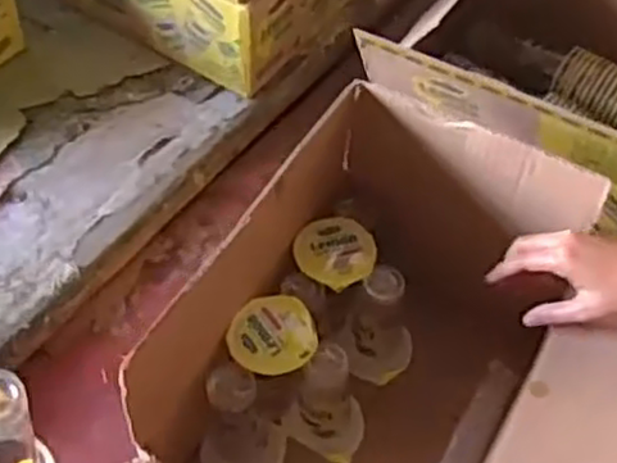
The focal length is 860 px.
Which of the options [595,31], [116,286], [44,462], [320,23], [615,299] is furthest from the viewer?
[320,23]

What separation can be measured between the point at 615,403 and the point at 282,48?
1.802ft

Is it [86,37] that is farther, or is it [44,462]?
[86,37]

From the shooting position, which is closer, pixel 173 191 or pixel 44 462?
pixel 44 462

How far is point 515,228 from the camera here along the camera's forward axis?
2.496 ft

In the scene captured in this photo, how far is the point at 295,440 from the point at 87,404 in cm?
20.0

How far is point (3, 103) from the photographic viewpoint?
38.34 inches

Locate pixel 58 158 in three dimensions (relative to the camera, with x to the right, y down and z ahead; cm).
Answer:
(-27.9, -8.1, 94.2)

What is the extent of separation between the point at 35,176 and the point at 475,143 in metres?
0.481

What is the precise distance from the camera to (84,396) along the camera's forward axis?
2.696 ft

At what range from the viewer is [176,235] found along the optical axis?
93.9 cm

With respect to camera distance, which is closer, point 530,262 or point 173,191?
point 530,262

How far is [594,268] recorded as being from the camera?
692 mm

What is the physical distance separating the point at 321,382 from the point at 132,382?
0.617 feet

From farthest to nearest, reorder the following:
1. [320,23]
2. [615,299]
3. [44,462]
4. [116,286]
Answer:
1. [320,23]
2. [116,286]
3. [615,299]
4. [44,462]

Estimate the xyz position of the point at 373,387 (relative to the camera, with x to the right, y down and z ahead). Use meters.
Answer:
(0.062, 0.150, 0.843)

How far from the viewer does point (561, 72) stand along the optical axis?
0.938 meters

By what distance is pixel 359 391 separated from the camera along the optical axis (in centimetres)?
83.8

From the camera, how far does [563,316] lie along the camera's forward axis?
2.341ft

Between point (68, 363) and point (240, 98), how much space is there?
1.211 feet

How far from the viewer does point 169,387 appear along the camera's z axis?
659mm

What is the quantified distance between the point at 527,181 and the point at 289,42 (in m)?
0.408

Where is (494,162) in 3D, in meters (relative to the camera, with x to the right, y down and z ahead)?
(0.155, -0.059, 0.728)
